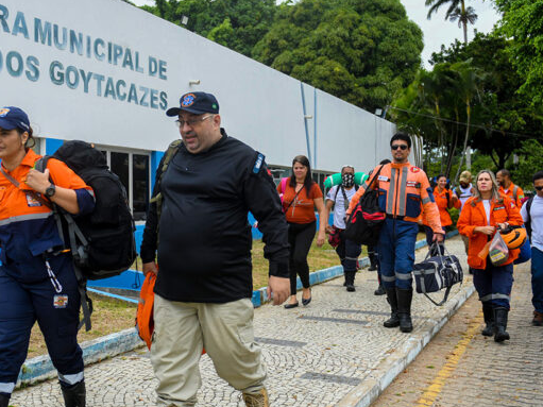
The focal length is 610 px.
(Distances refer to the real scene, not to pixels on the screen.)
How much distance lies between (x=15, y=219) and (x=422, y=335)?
461 cm

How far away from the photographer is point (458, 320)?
26.2ft

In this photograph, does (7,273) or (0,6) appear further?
(0,6)

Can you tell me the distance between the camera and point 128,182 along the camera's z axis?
39.3ft

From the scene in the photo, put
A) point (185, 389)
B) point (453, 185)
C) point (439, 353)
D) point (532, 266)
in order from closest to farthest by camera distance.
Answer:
point (185, 389) < point (439, 353) < point (532, 266) < point (453, 185)

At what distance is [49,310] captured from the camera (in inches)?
129

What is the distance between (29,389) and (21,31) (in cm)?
645

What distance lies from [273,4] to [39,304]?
46.8 meters

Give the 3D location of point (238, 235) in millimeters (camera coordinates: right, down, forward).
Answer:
(-179, 172, 3310)

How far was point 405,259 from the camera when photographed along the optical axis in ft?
21.2

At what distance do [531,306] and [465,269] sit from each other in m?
3.85

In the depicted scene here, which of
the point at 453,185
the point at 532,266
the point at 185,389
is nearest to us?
the point at 185,389

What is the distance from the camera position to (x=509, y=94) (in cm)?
3495

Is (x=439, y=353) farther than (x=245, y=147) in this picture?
Yes

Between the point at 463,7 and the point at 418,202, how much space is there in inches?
2115

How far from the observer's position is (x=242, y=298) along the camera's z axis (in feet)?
11.0

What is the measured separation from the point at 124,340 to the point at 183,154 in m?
2.76

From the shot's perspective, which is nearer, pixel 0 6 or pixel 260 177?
pixel 260 177

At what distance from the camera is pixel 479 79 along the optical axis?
95.5 feet

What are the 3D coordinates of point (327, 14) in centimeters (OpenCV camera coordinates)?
(352, -1195, 3937)

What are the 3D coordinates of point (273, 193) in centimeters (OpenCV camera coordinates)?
(1, -5, 343)

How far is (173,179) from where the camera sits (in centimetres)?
337

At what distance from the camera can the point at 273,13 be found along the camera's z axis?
46.1m
